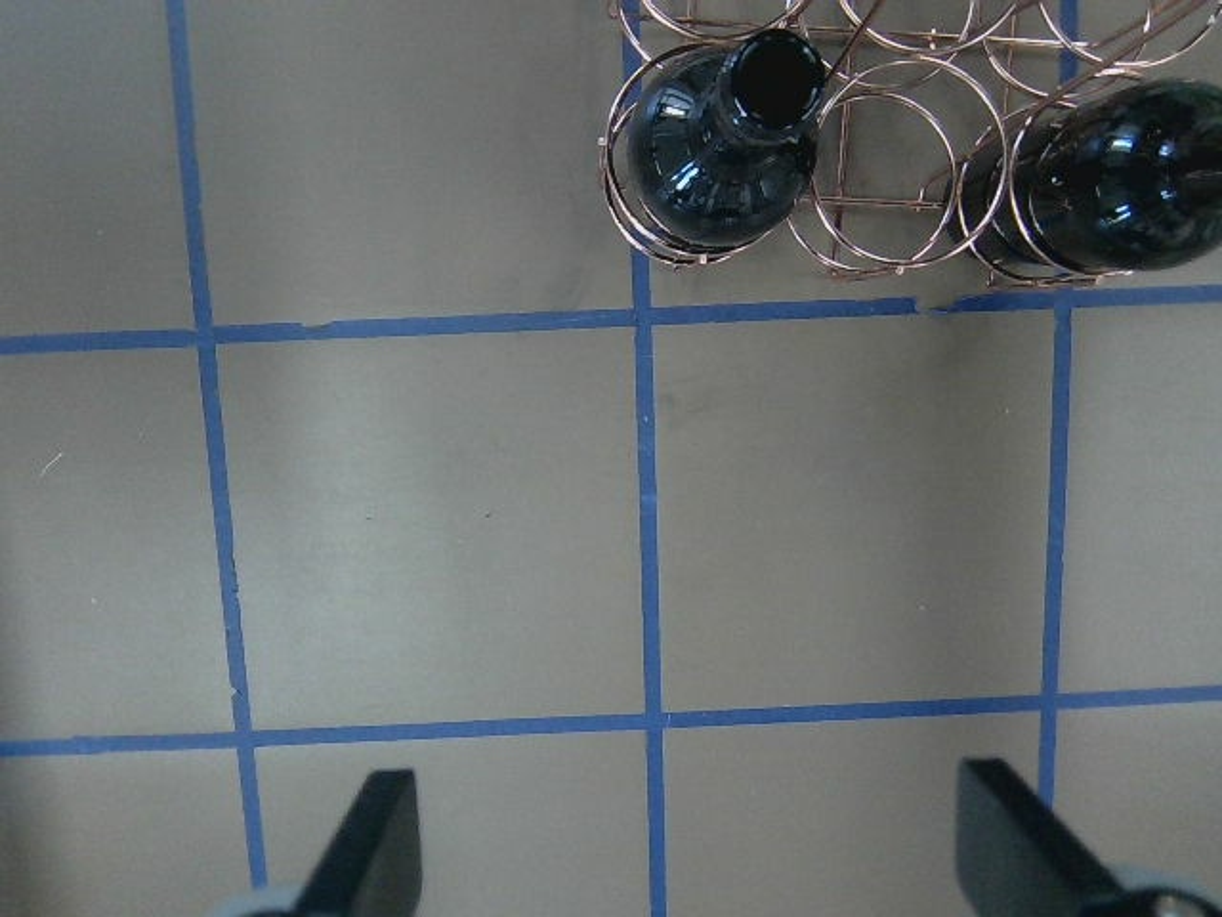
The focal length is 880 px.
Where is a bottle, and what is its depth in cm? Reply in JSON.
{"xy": [722, 123], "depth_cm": 26.0}
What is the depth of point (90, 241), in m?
0.481
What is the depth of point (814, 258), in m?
0.489
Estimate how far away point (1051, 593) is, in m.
0.519
